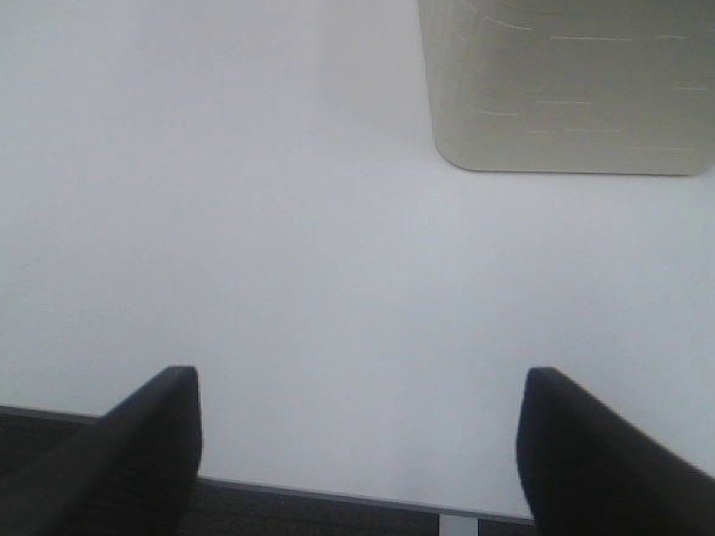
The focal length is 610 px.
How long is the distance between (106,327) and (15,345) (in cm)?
5.0

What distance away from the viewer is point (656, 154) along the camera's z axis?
1.430ft

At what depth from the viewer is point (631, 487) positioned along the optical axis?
0.260ft

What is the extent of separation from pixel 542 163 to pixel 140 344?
30.2cm

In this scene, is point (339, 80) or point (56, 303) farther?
point (339, 80)

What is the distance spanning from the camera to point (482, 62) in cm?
35.7

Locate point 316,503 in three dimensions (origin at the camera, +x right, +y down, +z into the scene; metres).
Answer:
(-0.022, 0.125, 0.327)

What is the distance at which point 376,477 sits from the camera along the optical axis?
326 mm

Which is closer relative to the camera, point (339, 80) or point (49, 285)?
point (49, 285)

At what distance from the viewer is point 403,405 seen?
0.350 m

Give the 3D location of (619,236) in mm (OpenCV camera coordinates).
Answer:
(187, -23, 435)

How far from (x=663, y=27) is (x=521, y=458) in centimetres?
29.9

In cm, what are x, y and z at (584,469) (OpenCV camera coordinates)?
(3.4, 3.1, 9.3)

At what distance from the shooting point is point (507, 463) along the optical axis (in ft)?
1.099

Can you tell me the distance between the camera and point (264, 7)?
0.572 m

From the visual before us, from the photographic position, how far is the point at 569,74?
36.3 centimetres

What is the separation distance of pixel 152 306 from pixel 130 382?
50 mm

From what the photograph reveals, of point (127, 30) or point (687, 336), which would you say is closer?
point (687, 336)

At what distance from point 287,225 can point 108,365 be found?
0.474 ft

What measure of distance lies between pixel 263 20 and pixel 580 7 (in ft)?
1.084

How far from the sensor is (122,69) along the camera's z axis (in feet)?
1.666
